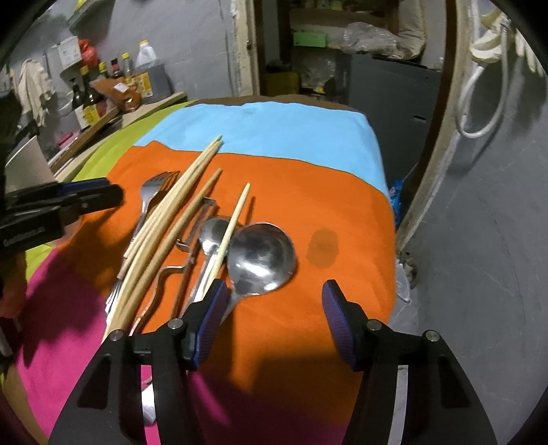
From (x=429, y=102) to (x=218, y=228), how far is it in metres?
1.14

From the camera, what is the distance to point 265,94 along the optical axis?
0.69m

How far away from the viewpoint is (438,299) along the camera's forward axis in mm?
606

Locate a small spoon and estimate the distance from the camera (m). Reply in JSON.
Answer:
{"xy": [212, 233], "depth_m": 0.145}

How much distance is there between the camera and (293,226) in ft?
0.51

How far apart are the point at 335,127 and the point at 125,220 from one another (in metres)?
0.27

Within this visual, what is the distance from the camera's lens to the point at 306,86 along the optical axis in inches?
58.78

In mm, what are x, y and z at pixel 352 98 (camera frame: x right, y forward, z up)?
(369, 782, 598)

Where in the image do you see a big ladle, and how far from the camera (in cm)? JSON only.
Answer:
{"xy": [261, 258], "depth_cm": 12.5}

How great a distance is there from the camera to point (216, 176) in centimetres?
19.7

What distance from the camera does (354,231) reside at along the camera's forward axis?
0.15 m

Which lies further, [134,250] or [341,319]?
[134,250]

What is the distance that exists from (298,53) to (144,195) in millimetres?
1815

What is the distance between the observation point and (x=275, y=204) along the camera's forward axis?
169mm

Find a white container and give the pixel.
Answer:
(27, 164)

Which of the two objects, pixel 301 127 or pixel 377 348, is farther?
pixel 301 127

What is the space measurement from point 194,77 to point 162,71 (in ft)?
0.40

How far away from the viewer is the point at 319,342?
0.10 metres

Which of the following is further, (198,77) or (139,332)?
(198,77)

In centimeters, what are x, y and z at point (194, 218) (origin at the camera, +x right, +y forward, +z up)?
(-6.3, 16.3, 0.9)
